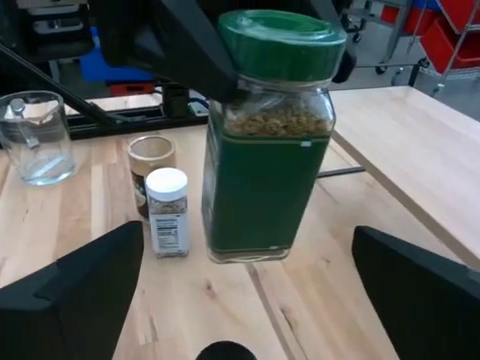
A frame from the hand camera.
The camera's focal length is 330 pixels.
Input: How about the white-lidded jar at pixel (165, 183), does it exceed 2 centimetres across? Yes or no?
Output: Yes.
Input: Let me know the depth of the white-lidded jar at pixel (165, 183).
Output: Around 34.8 centimetres.
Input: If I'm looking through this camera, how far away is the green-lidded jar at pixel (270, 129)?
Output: Around 11.4 centimetres.
